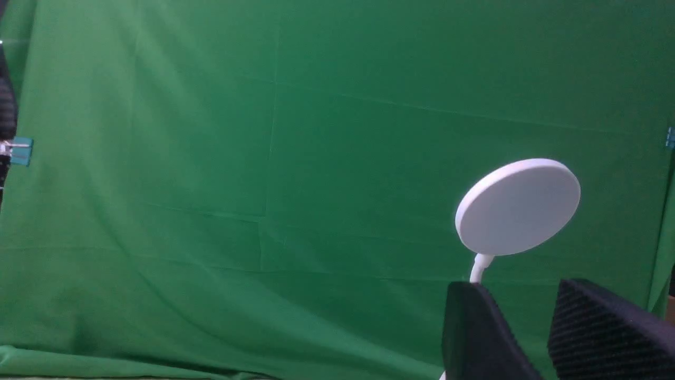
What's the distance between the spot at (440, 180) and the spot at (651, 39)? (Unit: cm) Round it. About 34cm.
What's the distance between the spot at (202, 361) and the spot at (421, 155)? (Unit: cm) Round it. About 41cm.
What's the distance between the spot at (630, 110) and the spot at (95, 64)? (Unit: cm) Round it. About 71cm.
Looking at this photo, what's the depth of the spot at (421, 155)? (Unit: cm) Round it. About 67cm.
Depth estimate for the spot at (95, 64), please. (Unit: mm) About 592mm.
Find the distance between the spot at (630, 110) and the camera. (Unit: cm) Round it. About 67cm.
